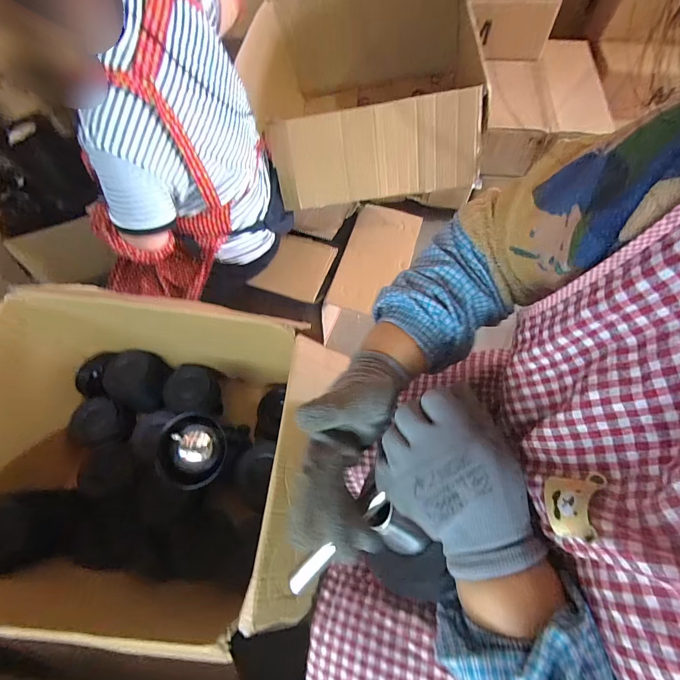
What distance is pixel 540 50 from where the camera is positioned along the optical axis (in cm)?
142.1

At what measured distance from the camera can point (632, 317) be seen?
20.3cm

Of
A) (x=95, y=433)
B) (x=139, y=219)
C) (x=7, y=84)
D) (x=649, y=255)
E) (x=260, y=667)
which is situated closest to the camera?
(x=649, y=255)

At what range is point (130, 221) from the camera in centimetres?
71.5

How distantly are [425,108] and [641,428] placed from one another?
3.022ft

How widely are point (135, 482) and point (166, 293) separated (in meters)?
0.495

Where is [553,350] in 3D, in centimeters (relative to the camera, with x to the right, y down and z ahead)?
(15.4, 0.8, 24.9)

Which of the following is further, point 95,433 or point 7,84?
point 7,84

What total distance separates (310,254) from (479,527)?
0.980 m

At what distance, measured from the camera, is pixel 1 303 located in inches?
26.17

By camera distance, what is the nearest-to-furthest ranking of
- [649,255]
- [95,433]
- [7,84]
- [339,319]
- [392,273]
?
[649,255] → [95,433] → [392,273] → [339,319] → [7,84]

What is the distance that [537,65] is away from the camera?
58.84 inches

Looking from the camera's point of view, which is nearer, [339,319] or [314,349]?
[314,349]

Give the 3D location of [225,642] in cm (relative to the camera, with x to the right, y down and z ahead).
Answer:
(-13.8, 36.6, 41.5)

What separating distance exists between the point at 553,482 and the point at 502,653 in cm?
10.3

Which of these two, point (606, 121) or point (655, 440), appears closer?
point (655, 440)

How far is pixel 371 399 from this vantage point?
0.875ft

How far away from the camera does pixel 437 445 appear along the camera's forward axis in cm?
23.8

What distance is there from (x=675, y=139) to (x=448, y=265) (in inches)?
6.52

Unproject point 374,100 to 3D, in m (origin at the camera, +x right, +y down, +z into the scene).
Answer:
(0.128, -0.899, 1.288)

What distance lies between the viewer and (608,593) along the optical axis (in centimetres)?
19.3

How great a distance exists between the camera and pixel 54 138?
79.1cm

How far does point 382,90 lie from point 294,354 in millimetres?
1181
